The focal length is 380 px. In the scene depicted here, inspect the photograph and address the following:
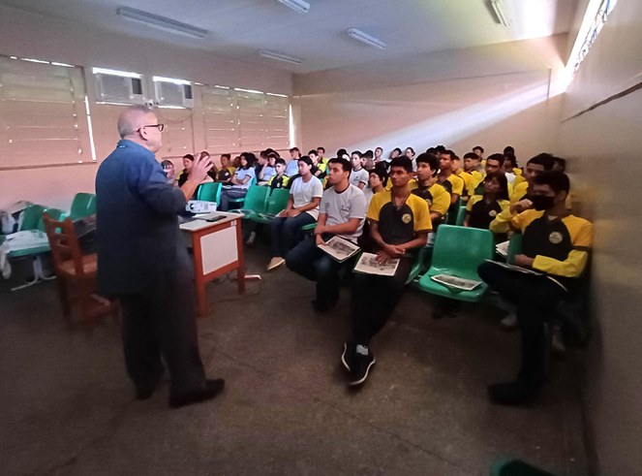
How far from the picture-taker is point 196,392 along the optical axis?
6.52 ft

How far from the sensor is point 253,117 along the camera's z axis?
834 centimetres

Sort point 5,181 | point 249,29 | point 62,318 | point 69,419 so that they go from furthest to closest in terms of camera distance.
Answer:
point 249,29, point 5,181, point 62,318, point 69,419

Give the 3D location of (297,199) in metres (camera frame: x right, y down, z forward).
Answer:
(-0.26, -0.43, 4.18)

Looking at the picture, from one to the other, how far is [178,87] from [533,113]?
21.4ft

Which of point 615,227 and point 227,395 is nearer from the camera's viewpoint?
point 615,227

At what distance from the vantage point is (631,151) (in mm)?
1373

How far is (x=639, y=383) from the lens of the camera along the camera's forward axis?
1.07m

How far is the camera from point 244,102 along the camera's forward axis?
26.4ft

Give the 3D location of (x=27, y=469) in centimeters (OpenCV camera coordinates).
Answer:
(-125, 99, 161)

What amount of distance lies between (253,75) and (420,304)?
6.88 metres

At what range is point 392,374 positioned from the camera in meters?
2.23

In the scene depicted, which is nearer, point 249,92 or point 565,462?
point 565,462

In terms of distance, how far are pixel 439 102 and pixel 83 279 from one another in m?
7.43

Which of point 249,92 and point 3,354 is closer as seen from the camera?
point 3,354

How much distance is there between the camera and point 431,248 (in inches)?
122

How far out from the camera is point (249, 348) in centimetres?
252

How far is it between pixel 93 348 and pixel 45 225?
40.4 inches

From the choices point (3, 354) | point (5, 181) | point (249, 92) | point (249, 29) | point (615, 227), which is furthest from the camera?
point (249, 92)

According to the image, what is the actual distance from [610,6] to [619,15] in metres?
0.80

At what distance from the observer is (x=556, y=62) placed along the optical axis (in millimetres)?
6719

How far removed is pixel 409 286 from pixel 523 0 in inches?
164

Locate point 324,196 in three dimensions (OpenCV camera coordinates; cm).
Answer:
(3, -37, 330)
